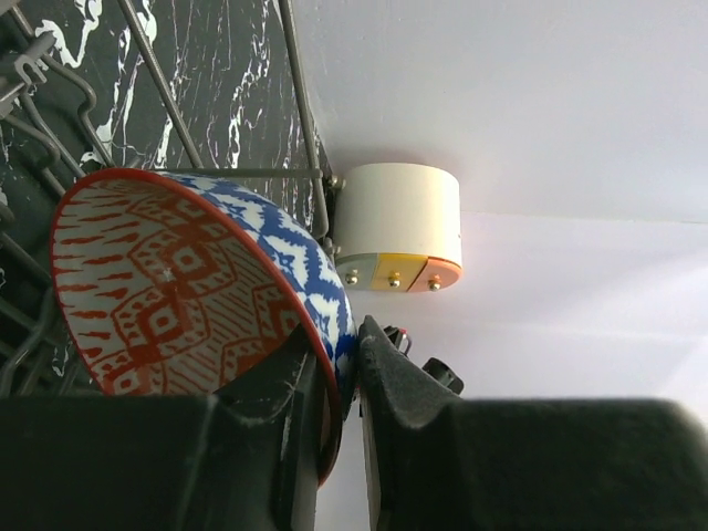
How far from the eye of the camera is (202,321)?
0.173 metres

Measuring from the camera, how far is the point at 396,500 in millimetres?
61

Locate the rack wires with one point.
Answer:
(297, 100)

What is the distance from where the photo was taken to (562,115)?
23.82 inches

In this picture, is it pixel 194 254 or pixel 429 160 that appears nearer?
pixel 194 254

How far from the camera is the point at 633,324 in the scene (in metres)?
0.834

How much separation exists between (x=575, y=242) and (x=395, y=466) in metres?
0.967

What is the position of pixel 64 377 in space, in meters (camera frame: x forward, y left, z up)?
(0.172, 0.113, -0.044)

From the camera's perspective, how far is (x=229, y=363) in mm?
177

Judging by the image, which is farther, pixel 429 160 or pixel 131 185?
pixel 429 160

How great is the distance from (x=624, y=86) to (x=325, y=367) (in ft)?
2.012

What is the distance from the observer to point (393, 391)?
3.28 inches

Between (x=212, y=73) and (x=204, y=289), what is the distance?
197 mm

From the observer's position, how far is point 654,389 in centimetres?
79.6

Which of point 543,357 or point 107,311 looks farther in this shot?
point 543,357

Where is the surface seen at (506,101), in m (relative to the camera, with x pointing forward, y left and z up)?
(0.586, -0.218, 0.227)

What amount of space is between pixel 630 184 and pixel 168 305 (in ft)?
2.735

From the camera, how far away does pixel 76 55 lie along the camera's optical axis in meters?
0.173
